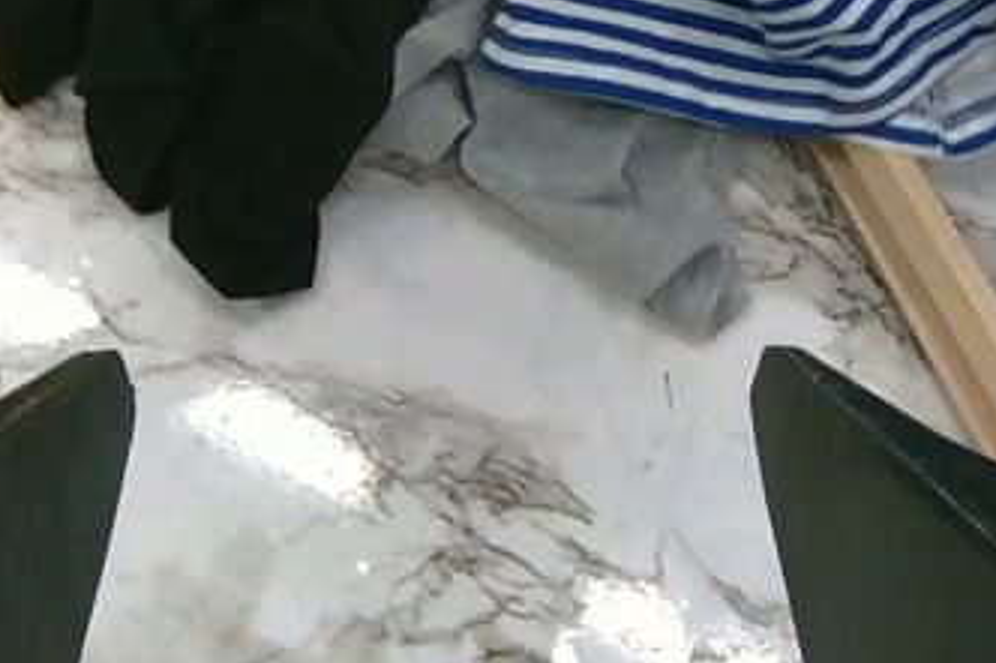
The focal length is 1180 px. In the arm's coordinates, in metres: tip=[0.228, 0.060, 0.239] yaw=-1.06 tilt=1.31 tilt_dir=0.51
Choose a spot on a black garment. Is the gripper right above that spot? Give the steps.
Black garment: at (226, 19)
Going straight down, the gripper lands at: (475, 609)
Offset right in the image ≈ -0.075 m
Offset up in the image ≈ 0.166 m
Image right, in the arm's axes = (cos(yaw), sin(yaw)) = (cos(-1.06), sin(-1.06)) = (0.489, -0.872)
Image up, in the arm's axes = (-sin(yaw), cos(yaw)) = (0.872, 0.489)
Move = offset right * image right + offset up * image up = -0.075 * (0.489, -0.872) + 0.166 * (0.872, 0.489) = (0.108, 0.147) m
Goal = tip + move = (0.228, 0.060) + (0.108, 0.147) = (0.336, 0.207) m
Length of the move = sqrt(0.108^2 + 0.147^2) = 0.182 m
Lined up (within 0.02 m)? 0.182 >= 0.02, so no
